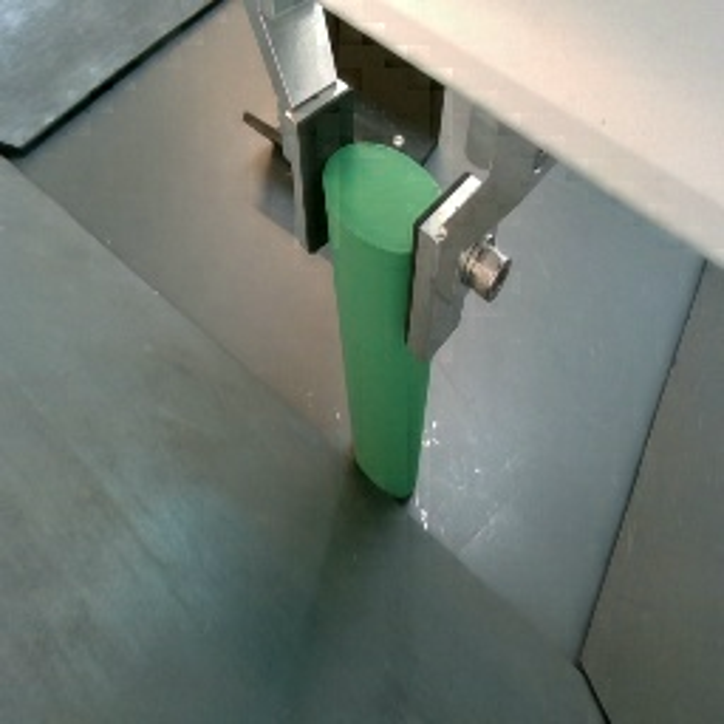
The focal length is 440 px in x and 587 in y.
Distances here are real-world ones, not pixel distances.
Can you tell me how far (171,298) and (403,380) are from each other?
0.220m

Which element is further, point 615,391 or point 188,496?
point 615,391

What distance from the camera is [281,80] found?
12.1 cm

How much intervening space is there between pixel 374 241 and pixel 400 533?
137mm

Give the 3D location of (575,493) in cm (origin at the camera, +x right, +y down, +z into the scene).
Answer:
(12.7, 5.7, 25.1)

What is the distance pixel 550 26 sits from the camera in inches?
2.67

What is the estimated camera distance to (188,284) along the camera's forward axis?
321mm

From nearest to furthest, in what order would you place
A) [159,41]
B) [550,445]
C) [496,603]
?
[496,603], [550,445], [159,41]

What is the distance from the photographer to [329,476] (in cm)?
23.1

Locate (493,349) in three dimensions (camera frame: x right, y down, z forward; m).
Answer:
(0.092, -0.006, 0.292)

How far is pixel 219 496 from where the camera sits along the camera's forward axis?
184 millimetres

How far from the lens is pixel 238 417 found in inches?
9.20

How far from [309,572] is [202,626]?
0.153 feet

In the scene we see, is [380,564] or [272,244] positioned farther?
[272,244]

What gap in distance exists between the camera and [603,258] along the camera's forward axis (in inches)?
12.57

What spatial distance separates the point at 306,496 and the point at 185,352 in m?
0.106

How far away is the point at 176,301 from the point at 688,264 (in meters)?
0.369

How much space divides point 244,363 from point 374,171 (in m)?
0.183

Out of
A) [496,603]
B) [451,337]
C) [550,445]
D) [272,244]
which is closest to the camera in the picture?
[496,603]

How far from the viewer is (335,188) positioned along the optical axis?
13.1 centimetres

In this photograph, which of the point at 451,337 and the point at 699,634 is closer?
the point at 699,634

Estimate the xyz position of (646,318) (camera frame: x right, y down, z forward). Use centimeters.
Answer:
(19.9, -2.2, 29.7)

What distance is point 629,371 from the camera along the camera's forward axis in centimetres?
28.2
